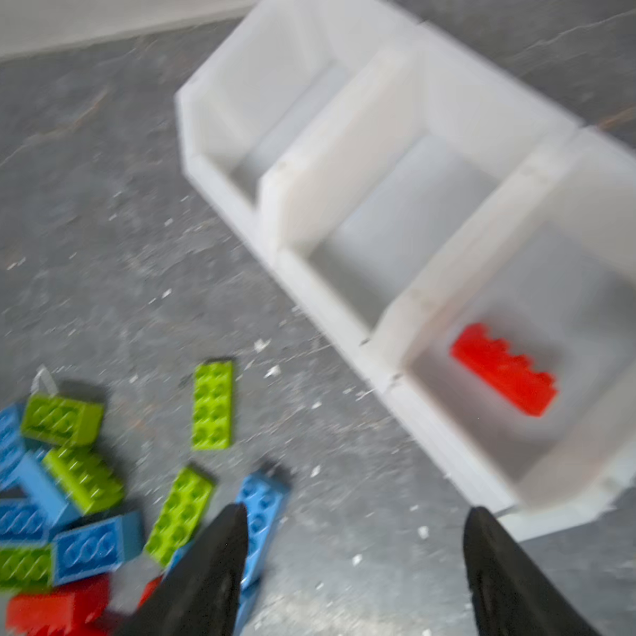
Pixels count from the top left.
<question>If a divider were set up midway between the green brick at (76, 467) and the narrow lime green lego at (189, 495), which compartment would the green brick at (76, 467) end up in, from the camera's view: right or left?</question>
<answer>left</answer>
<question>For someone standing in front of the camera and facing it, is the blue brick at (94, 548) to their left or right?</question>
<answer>right</answer>
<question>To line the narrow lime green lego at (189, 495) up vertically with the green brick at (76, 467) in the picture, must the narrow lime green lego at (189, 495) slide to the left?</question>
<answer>yes</answer>
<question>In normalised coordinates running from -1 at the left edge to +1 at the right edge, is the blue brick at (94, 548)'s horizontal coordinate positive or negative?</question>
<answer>negative</answer>
